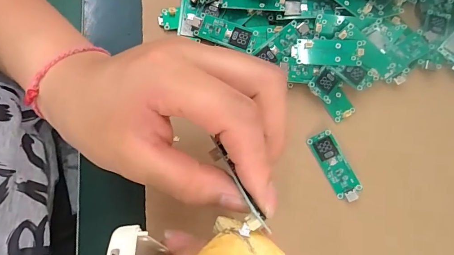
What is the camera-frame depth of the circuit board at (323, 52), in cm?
24.6
